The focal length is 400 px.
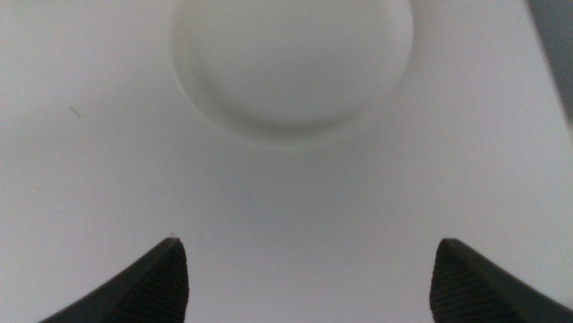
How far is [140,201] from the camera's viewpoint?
12.06 inches

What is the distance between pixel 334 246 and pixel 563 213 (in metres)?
0.162

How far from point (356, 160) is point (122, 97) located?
0.635ft

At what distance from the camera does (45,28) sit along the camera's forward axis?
35.0 cm

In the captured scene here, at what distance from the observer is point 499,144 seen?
0.299 meters

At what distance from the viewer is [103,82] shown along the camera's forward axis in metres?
0.332

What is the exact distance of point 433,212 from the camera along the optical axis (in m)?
0.292

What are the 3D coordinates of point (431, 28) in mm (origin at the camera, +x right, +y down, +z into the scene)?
(120, -107, 323)

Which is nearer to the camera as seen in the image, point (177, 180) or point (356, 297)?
point (356, 297)

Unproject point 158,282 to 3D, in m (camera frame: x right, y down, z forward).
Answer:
(-0.029, 0.028, 0.096)

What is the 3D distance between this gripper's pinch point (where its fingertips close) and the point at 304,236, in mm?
177

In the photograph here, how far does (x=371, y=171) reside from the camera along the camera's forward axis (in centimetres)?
30.1

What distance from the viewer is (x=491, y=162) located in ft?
0.972

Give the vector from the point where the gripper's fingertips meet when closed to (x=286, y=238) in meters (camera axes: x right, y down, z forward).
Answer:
(-0.003, 0.022, 0.176)

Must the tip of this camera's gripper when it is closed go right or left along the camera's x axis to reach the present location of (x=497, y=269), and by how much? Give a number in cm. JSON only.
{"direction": "right", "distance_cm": 4.4}

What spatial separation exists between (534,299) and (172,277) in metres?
0.083

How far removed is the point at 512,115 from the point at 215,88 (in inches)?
8.96

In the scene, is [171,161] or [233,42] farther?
[233,42]

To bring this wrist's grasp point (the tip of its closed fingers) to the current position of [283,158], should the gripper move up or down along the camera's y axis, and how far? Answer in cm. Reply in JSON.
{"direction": "up", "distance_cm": 3.6}

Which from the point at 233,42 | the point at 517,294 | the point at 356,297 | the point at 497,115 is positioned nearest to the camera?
the point at 517,294

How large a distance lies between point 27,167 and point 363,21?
290mm

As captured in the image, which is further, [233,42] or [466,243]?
[233,42]

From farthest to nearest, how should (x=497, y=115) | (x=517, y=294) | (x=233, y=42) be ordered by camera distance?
(x=233, y=42) > (x=497, y=115) > (x=517, y=294)

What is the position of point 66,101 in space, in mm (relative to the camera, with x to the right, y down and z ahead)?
(-173, -50, 330)

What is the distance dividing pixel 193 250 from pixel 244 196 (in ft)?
0.178

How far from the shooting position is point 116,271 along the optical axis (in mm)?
296

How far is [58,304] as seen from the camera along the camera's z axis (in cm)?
29.4
